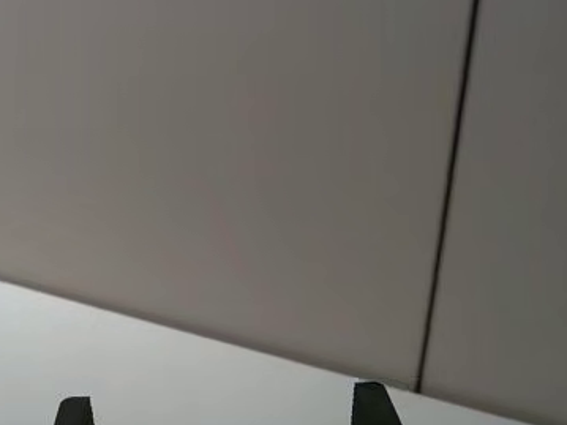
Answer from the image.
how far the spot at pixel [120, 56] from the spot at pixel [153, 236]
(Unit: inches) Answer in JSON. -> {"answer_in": 6}
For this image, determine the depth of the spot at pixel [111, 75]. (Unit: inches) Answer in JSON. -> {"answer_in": 20}
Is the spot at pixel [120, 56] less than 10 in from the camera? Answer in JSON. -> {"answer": false}
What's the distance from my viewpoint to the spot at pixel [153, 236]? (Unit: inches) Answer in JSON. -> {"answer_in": 22}
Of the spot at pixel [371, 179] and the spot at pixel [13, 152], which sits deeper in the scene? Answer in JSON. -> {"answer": "spot at pixel [13, 152]"}
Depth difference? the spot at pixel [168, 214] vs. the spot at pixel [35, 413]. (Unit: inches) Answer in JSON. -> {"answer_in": 3}
